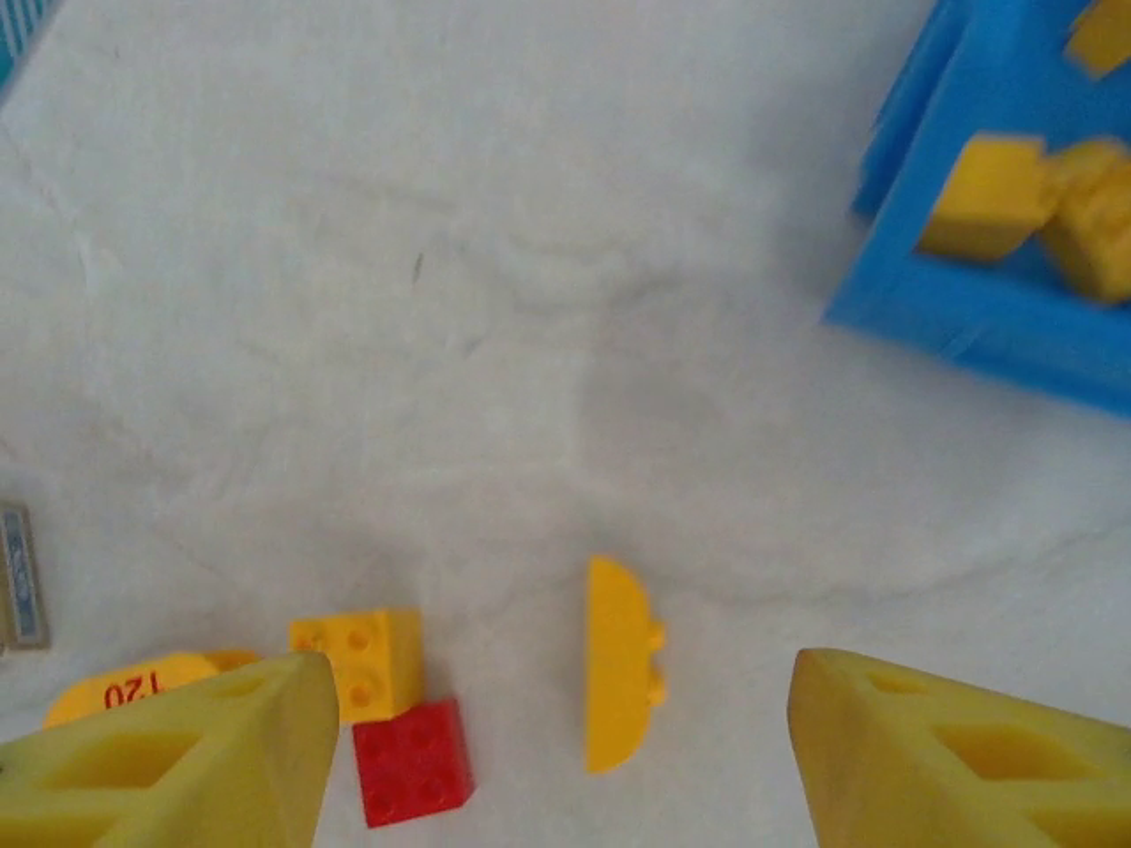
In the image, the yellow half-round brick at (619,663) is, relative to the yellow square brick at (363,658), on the right.
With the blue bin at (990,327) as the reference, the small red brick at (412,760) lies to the left in the picture.
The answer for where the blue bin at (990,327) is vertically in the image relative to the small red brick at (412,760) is up.
